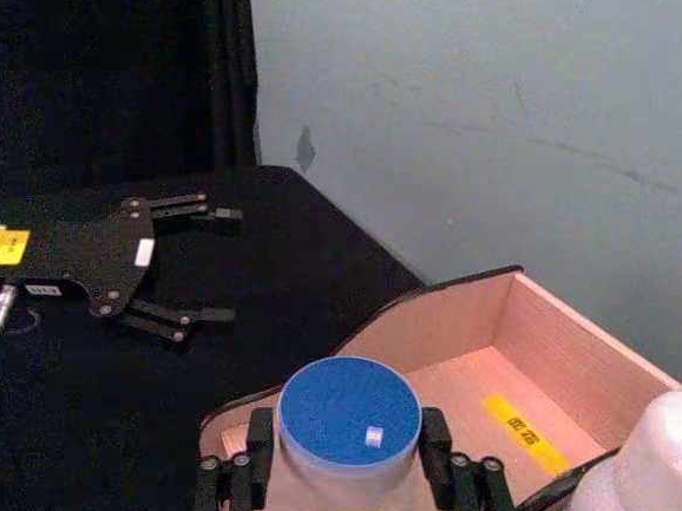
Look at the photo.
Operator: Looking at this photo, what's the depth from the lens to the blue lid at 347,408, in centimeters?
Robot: 15.0 centimeters
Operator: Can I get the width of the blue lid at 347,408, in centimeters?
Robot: 4.5 centimeters
